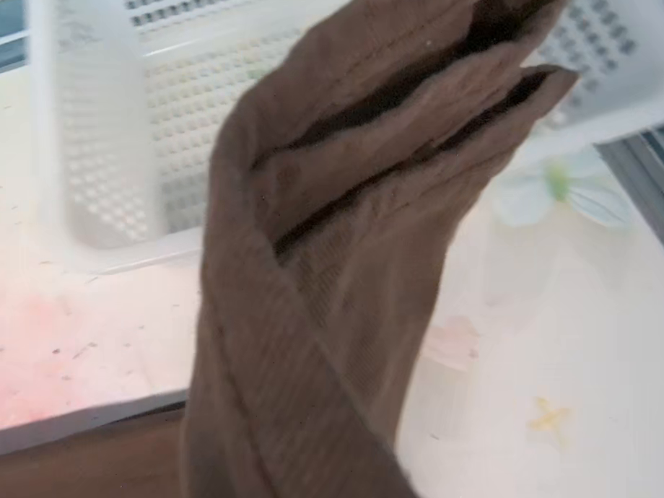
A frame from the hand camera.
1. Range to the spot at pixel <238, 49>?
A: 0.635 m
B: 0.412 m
B
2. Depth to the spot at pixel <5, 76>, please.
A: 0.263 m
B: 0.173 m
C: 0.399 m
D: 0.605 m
C
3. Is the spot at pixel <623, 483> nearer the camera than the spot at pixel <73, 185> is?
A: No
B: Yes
A
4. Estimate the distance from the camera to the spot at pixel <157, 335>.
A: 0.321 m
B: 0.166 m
A
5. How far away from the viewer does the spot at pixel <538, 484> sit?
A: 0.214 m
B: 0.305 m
B
